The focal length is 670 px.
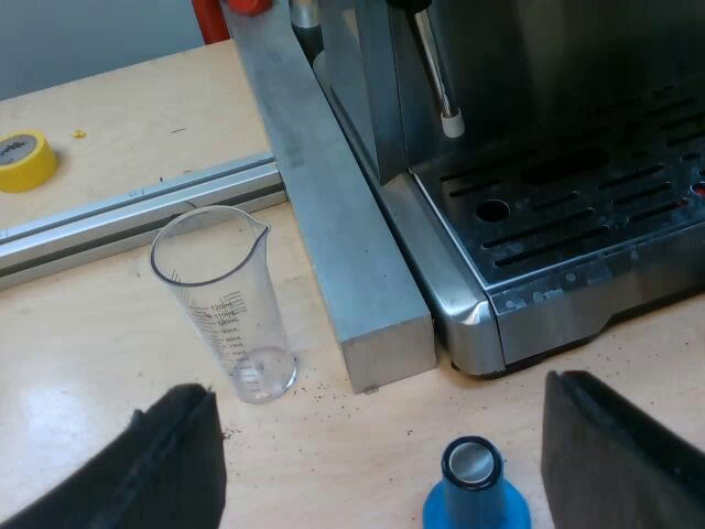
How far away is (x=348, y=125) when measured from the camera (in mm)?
459

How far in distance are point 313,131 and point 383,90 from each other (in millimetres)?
95

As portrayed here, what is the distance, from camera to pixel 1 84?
713mm

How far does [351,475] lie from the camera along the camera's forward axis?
1.145 feet

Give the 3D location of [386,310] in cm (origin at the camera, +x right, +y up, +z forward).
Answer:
(1.3, -1.5, 35.4)

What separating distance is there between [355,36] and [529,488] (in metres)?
0.257

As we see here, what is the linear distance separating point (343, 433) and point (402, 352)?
5.5cm

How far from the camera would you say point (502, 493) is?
28.1 centimetres

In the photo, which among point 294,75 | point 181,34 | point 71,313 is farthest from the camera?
point 181,34

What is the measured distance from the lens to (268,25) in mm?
576

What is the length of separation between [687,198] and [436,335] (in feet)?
0.513

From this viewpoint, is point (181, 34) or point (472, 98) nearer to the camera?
point (472, 98)

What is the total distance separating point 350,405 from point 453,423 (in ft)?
0.191

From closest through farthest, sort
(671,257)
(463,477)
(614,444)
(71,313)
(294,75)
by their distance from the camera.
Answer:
1. (614,444)
2. (463,477)
3. (671,257)
4. (71,313)
5. (294,75)

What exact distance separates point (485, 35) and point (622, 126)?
112mm

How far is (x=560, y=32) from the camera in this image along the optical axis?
1.273ft

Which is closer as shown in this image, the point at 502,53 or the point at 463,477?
the point at 463,477

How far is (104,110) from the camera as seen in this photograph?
2.009 ft

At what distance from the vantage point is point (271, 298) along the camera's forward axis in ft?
1.143

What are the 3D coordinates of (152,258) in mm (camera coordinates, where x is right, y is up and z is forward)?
(-100, 11, 322)

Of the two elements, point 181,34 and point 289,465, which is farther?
point 181,34

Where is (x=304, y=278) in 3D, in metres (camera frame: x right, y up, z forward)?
(-0.038, 0.002, 0.448)

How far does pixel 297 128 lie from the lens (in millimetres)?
468
